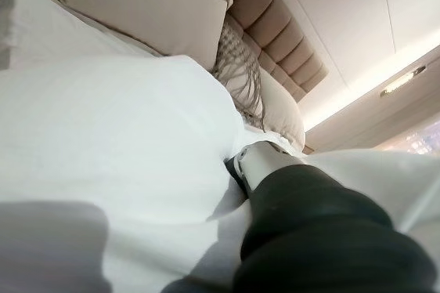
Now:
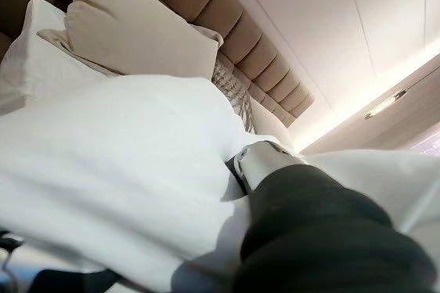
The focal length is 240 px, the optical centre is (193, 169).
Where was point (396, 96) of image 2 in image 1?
[415, 72]
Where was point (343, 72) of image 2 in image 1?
[361, 43]
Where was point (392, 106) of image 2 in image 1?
[410, 82]
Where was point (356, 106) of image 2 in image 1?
[372, 82]
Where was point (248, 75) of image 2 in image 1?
[258, 42]
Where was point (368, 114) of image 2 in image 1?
[384, 91]
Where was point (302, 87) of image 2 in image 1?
[316, 58]
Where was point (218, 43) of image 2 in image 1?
[227, 3]
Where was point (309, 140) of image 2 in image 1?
[319, 118]
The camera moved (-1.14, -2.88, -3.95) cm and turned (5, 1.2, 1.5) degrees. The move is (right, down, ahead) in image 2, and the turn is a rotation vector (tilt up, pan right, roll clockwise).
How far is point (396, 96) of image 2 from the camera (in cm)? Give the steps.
In image 1: (415, 72)
Lens distortion: small
Without the rotation = (415, 72) rotated by (-5, -1.2, -1.5) degrees = (397, 92)
Parallax in y = 92 - 96 = -4 px, too small to triangulate
Estimated depth ≈ 236.5 cm
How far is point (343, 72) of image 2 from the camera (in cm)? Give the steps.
In image 1: (361, 43)
Lens distortion: small
Without the rotation = (361, 43) rotated by (-5, -1.2, -1.5) degrees = (344, 66)
Parallax in y = 66 - 72 = -6 px, too small to triangulate
Estimated depth ≈ 209.8 cm
